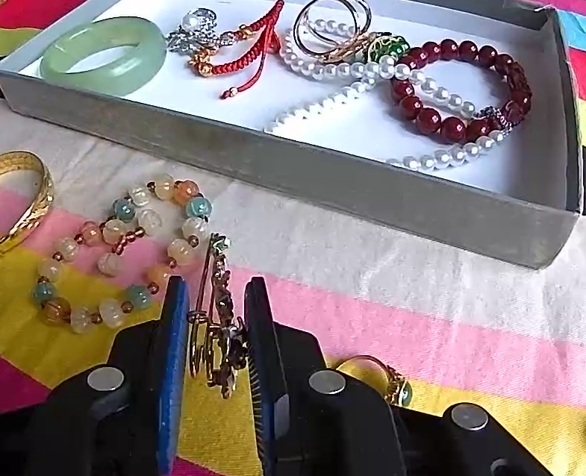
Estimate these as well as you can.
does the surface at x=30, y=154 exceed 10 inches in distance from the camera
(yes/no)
No
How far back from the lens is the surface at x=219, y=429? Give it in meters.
0.128 meters
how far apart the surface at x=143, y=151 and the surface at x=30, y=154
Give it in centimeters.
6.1 centimeters
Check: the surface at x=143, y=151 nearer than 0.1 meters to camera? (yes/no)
No
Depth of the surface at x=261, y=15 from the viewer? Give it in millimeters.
276 millimeters
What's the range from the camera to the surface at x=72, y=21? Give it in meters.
0.247 meters
